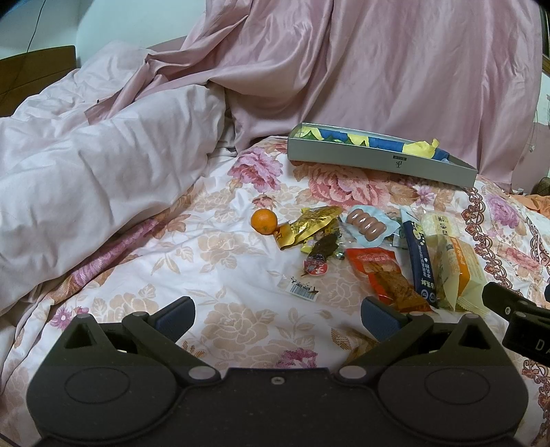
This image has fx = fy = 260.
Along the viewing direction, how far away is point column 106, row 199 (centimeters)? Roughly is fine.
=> 25 cm from the camera.
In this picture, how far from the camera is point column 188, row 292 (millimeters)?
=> Looks like 254 mm.
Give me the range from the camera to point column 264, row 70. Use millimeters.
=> The camera is 451 mm from point column 264, row 70.
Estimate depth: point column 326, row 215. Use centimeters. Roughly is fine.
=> Close to 35 cm.
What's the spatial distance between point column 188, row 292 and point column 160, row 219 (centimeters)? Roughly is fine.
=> It's about 14 cm.
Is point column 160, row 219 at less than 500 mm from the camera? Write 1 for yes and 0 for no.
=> 1
